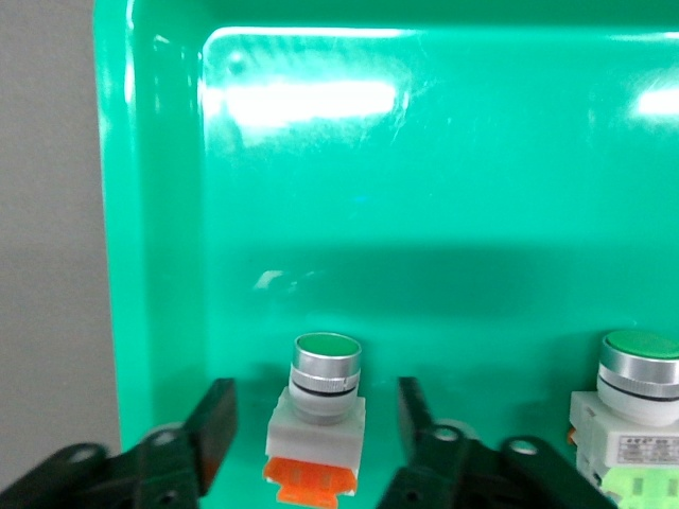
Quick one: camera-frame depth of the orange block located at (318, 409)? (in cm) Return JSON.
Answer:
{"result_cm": 15.7}
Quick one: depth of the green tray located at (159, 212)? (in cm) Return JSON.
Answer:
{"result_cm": 16.0}
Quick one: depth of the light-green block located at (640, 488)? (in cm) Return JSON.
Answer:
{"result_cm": 14.9}
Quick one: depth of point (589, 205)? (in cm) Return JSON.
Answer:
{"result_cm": 16.0}
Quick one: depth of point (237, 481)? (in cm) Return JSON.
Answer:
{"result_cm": 19.5}
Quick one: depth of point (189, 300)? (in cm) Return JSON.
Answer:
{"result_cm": 17.6}
